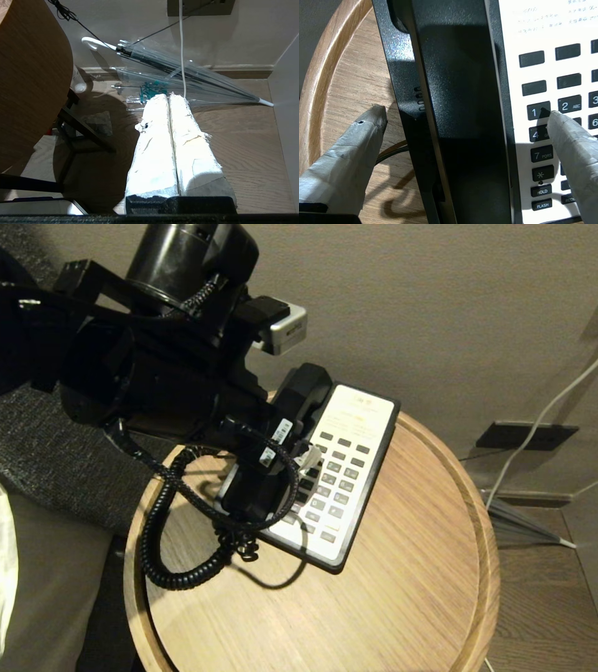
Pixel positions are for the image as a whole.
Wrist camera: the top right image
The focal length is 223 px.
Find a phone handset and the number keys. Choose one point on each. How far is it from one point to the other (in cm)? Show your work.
Phone handset: at (463, 102), depth: about 10.3 cm
Number keys: at (568, 105), depth: about 13.8 cm
Difference across the image: about 6.8 cm
Depth difference = 13.8 - 10.3 = 3.5 cm
Distance = sqrt(difference across the image^2 + depth difference^2) = sqrt(6.8^2 + 3.5^2) = 7.6 cm
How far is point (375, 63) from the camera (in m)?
0.17
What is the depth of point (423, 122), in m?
0.13
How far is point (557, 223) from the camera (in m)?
0.17
